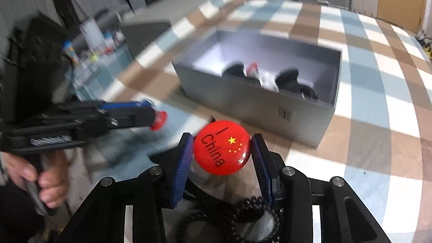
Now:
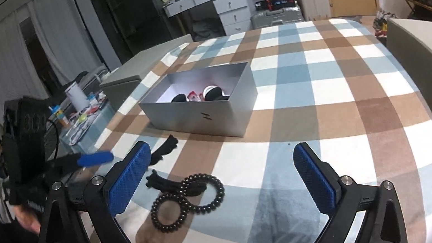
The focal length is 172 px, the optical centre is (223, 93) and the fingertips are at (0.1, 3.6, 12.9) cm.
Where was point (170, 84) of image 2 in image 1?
[215, 42]
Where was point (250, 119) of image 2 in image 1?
[328, 126]
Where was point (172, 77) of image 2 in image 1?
[221, 35]
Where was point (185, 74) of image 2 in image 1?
[236, 35]
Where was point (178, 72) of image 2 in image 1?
[228, 31]
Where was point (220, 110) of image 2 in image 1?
[313, 111]
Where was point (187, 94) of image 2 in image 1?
[245, 65]
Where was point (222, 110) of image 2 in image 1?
[316, 112]
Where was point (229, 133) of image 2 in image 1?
[301, 138]
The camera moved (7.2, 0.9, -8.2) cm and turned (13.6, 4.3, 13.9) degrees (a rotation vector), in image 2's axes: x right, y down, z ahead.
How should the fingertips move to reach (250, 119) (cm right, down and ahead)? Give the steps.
Same point in image 1: (328, 126)
Lens distortion: too large to triangulate
Depth by eye: about 24.7 cm
Right of the camera = (x - centre x) * depth / focal length = (250 - 223) * 24.7 / 172 = 3.9 cm
Down from the camera = (y - centre y) * depth / focal length = (119 - 93) * 24.7 / 172 = 3.7 cm
From the fingertips = (right, down, depth) - fingertips = (3.9, 3.7, 24.7) - (0.1, 3.6, 12.9) = (3.8, 0.1, 11.8) cm
Between the fingers? no
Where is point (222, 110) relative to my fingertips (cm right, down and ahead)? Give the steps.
Same point in image 1: (316, 112)
Lens distortion: too large to triangulate
Depth by eye: about 20.5 cm
Right of the camera = (x - centre x) * depth / focal length = (222 - 223) * 20.5 / 172 = -0.1 cm
Down from the camera = (y - centre y) * depth / focal length = (110 - 93) * 20.5 / 172 = 2.0 cm
From the fingertips = (right, down, depth) - fingertips = (-0.1, 2.0, 20.5) - (0.1, 3.6, 12.9) = (-0.2, -1.6, 7.6) cm
Between the fingers? no
